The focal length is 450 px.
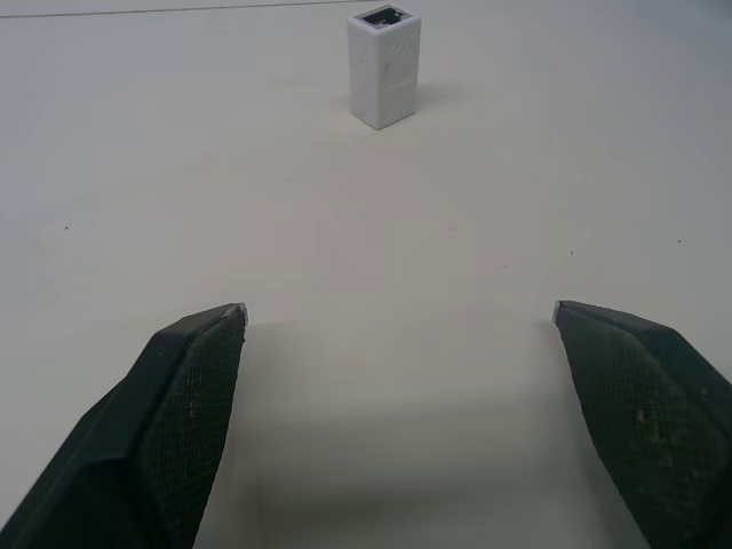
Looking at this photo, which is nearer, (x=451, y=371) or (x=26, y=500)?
(x=26, y=500)

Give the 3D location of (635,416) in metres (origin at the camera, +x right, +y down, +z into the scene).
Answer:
(0.043, 0.022, 0.071)

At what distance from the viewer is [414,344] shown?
116 millimetres

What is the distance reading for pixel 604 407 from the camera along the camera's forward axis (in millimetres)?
81

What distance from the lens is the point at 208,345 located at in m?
0.08

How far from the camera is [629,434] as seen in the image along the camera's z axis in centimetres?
7.3

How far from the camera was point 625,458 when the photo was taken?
0.242 feet

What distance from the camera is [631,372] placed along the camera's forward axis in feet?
0.24

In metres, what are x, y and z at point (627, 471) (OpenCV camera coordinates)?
(0.042, 0.032, 0.073)

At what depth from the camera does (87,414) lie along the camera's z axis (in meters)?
0.06

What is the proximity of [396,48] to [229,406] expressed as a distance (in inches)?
5.55

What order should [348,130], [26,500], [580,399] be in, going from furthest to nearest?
[348,130] → [580,399] → [26,500]

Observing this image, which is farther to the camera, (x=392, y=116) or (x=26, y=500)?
(x=392, y=116)

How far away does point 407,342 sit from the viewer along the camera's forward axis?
0.12 meters

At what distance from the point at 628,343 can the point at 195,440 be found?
0.234 ft

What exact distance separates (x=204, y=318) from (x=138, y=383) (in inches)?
1.07
